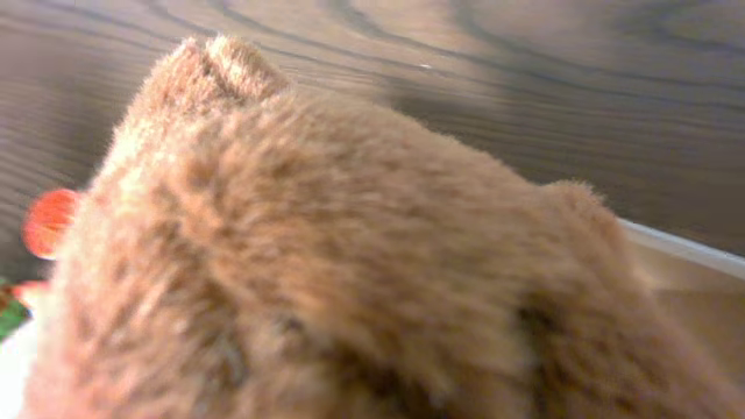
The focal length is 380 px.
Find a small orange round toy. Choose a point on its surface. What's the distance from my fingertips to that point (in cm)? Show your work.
Where the fingertips would meet: at (368, 346), depth ≈ 9.5 cm
Small orange round toy: at (52, 208), depth ≈ 27.3 cm
Forward = object depth − fingertip depth = 27.3 − 9.5 = 17.8 cm
Right of the fingertips ≈ -23.1 cm
Down from the fingertips ≈ -3.4 cm
Distance = √(forward² + right² + down²) = √(17.8² + (-23.1)² + (-3.4)²) = 29.4 cm
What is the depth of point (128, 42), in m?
0.318
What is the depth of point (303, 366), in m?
0.049
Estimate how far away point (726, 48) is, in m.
0.204
